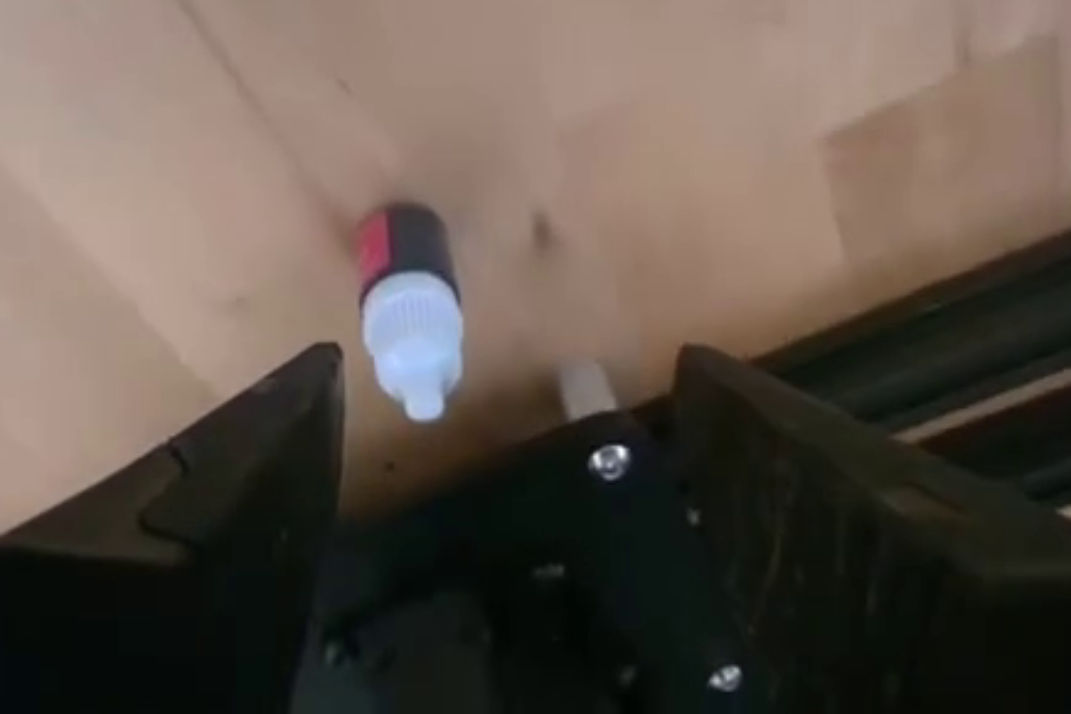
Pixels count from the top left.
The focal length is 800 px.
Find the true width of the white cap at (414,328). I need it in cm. 1.5 cm
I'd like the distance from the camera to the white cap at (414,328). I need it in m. 0.130 m
